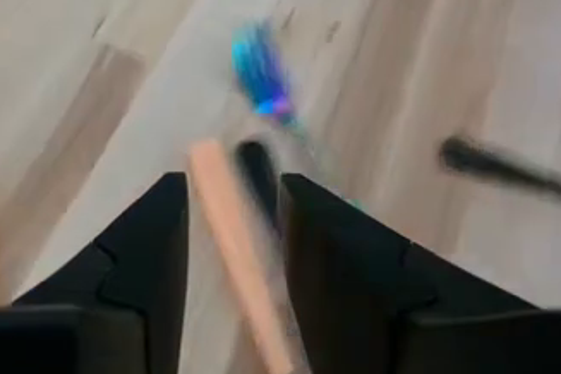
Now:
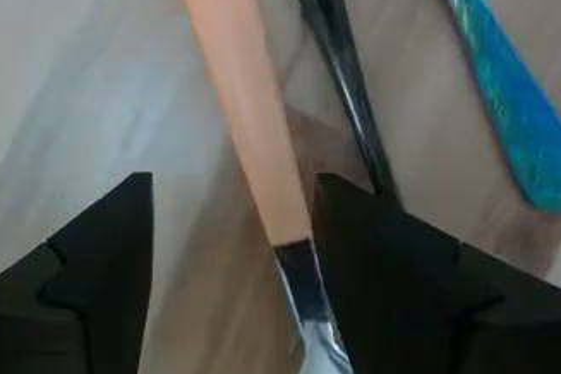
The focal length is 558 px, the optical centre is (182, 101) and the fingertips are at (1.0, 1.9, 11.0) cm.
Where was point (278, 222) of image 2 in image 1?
[276, 368]
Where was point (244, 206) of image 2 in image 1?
[254, 362]
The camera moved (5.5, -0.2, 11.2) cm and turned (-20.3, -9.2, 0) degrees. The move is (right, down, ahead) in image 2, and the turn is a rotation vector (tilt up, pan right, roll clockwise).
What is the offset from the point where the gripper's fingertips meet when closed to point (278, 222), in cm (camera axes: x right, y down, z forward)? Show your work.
Match in image 1: (276, 368)
Lens distortion: small
Corrected for the turn = (276, 368) rotated by (20.3, 9.2, 0) degrees = (358, 158)
Parallax in x = 358 − 278 = 80 px
Pixels from centre = 358 − 182 = 176 px
Depth = (focal length × move right − pixels from centre × move ahead) ÷ parallax = (558 × 5.5 − 176 × 11.2) ÷ 80 = (3069 − 1971.2) ÷ 80 = 1097.8 ÷ 80 = 13.7 cm
Right of the camera = (x − centre x) × depth ÷ focal length = (278 − 182) × 13.7 ÷ 558 = 2.4 cm
Down from the camera = (y − centre y) × depth ÷ focal length = (222 − 101) × 13.7 ÷ 558 = 3.0 cm
From the fingertips = (right, down, depth) − fingertips = (2.4, 3.0, 13.7) − (1.0, 1.9, 11.0) = (1.4, 1.1, 2.7) cm
Would the fingertips close on that exact spot? no
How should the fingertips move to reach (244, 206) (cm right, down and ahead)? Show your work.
Match in image 1: (254, 362)
Lens distortion: small
Corrected for the turn = (254, 362) rotated by (20.3, 9.2, 0) degrees = (337, 152)
Parallax in x = 337 − 244 = 93 px
Pixels from centre = 337 − 182 = 155 px
Depth = (focal length × move right − pixels from centre × move ahead) ÷ parallax = (558 × 5.5 − 155 × 11.2) ÷ 93 = (3069 − 1736) ÷ 93 = 1333 ÷ 93 = 14.3 cm
Right of the camera = (x − centre x) × depth ÷ focal length = (244 − 182) × 14.3 ÷ 558 = 1.6 cm
Down from the camera = (y − centre y) × depth ÷ focal length = (206 − 101) × 14.3 ÷ 558 = 2.7 cm
From the fingertips = (right, down, depth) − fingertips = (1.6, 2.7, 14.3) − (1.0, 1.9, 11.0) = (0.6, 0.8, 3.3) cm
Would the fingertips close on that exact spot? no
